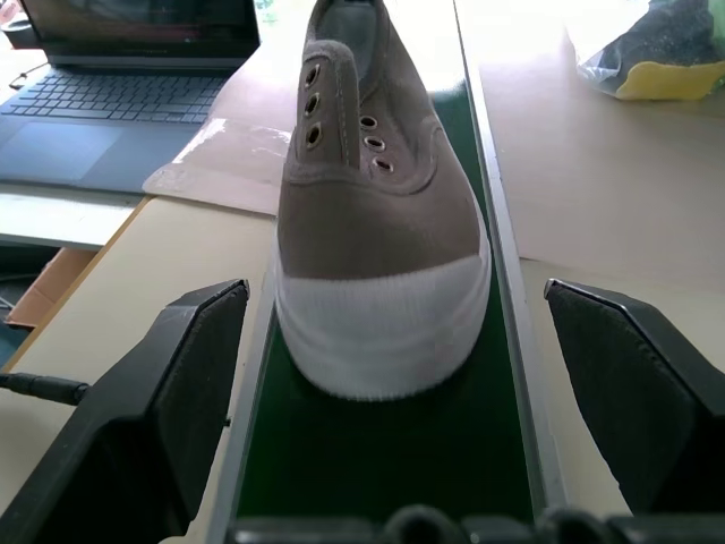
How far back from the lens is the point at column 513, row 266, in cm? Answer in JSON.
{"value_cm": 15.6}

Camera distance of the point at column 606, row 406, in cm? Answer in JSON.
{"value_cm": 8.1}

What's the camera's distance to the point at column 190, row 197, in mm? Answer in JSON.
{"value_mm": 264}

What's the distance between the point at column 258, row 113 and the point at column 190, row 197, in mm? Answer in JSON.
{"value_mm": 97}

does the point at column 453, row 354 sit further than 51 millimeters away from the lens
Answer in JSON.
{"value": true}

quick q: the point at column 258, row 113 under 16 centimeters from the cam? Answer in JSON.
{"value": false}

